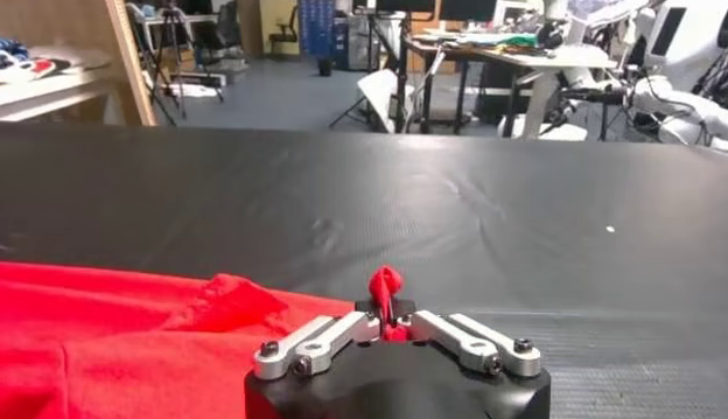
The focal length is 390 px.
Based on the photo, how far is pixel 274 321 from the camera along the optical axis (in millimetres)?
235

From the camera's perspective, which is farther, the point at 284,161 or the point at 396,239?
the point at 284,161

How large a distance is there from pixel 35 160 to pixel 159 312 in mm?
346

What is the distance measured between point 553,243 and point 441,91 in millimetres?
3712

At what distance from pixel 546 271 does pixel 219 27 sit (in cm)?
610.1

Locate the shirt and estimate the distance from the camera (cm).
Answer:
(118, 342), 17.7 cm

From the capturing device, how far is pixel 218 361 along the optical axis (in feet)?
0.67

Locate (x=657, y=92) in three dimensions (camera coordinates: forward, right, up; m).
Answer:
(1.191, 0.919, 0.365)

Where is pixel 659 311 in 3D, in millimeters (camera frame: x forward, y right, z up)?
(230, 180, -62)

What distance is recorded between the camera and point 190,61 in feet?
16.69

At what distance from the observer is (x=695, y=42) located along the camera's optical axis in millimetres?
1342

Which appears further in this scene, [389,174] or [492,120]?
[492,120]

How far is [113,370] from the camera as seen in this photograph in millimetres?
167

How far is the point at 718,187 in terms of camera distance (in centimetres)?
39.3

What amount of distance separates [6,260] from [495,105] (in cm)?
380.7

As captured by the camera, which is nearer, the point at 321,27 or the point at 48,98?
the point at 48,98

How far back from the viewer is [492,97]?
3.59 metres

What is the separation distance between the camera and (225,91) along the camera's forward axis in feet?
14.56
